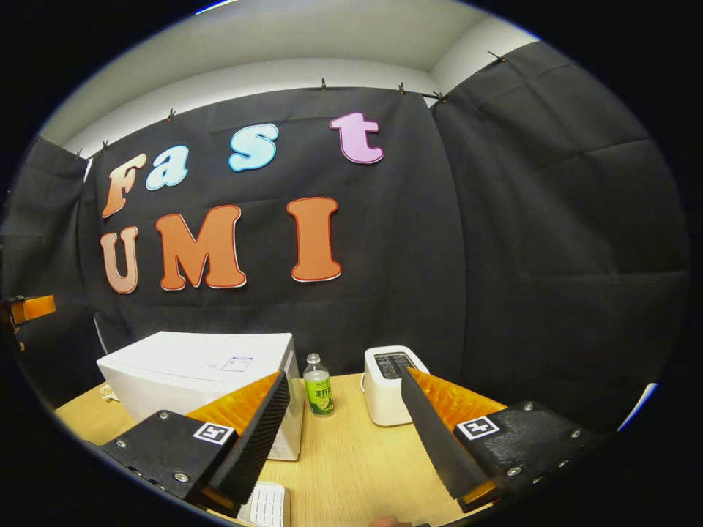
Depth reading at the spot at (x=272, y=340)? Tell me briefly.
About 484 mm.
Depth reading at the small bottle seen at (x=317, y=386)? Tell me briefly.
About 457 mm.
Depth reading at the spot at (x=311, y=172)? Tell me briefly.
About 743 mm.
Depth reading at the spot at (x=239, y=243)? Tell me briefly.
About 702 mm.
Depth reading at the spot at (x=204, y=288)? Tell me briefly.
About 680 mm.
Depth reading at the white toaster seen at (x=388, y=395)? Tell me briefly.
About 393 mm.
